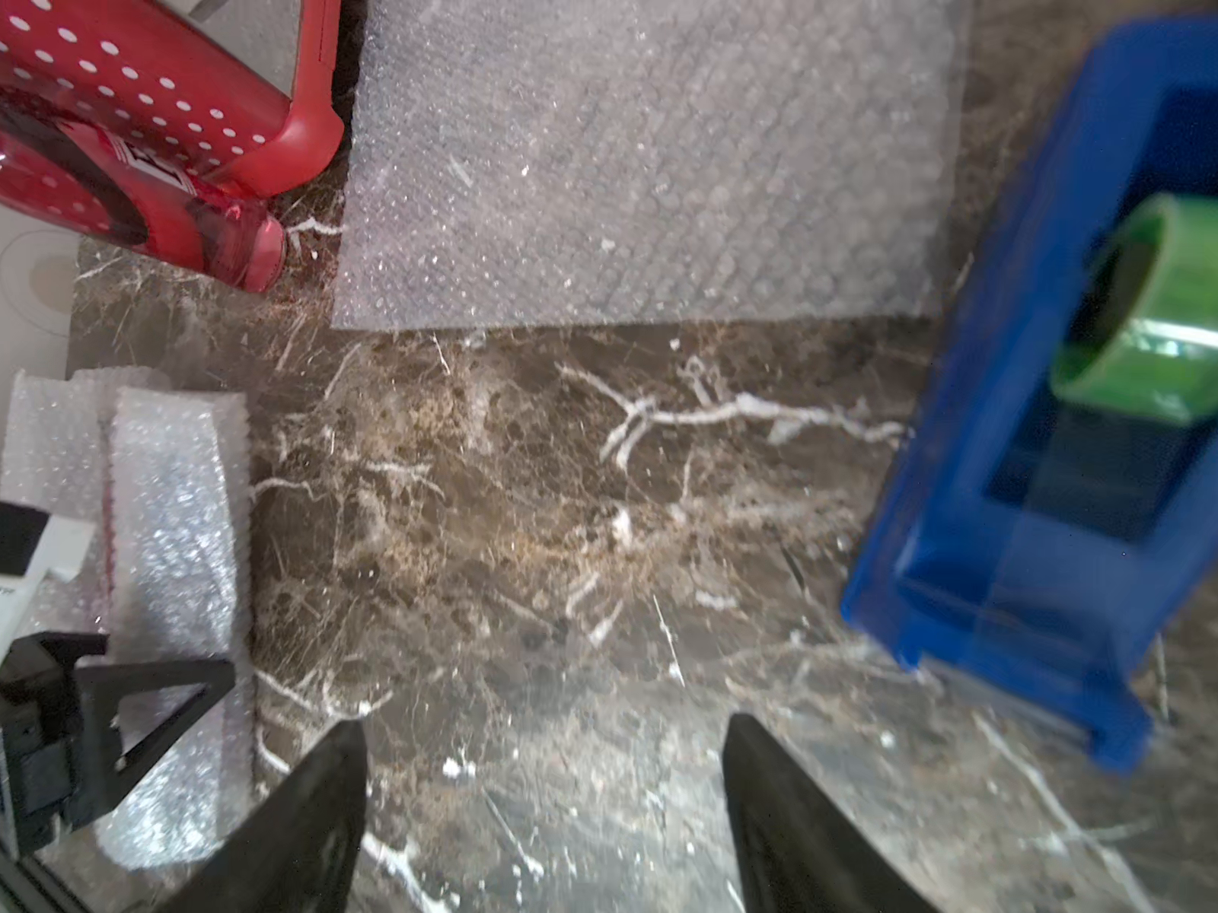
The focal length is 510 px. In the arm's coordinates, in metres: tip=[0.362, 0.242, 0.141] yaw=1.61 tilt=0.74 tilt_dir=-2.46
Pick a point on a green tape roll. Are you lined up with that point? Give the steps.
Green tape roll: at (1147, 325)
Where the gripper would land if lowered straight down: (698, 622)
Error right in the picture ≈ 0.104 m
Error up in the picture ≈ 0.075 m
Picture right, in the arm's axes = (cos(yaw), sin(yaw)) = (cos(1.61), sin(1.61)) = (-0.039, 0.999)
Picture up, in the arm's axes = (-sin(yaw), cos(yaw)) = (-0.999, -0.039)
Move = error right * picture right + error up * picture up = 0.104 * (-0.039, 0.999) + 0.075 * (-0.999, -0.039) = (-0.079, 0.101) m
New position = tip + move = (0.362, 0.242) + (-0.079, 0.101) = (0.283, 0.343) m
Length of the move = sqrt((-0.079)^2 + 0.101^2) = 0.128 m
Lined up (within 0.02 m)? 0.128 >= 0.02, so no
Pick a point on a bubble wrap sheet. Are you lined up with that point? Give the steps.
Bubble wrap sheet: at (634, 160)
Where the gripper would land if lowered straight down: (698, 622)
Error right in the picture ≈ -0.023 m
Error up in the picture ≈ 0.190 m
Picture right, in the arm's axes = (cos(yaw), sin(yaw)) = (cos(1.61), sin(1.61)) = (-0.039, 0.999)
Picture up, in the arm's axes = (-sin(yaw), cos(yaw)) = (-0.999, -0.039)
Move = error right * picture right + error up * picture up = -0.023 * (-0.039, 0.999) + 0.190 * (-0.999, -0.039) = (-0.189, -0.030) m
New position = tip + move = (0.362, 0.242) + (-0.189, -0.030) = (0.173, 0.212) m
Length of the move = sqrt((-0.189)^2 + (-0.030)^2) = 0.191 m
Lined up (within 0.02 m)? 0.191 >= 0.02, so no
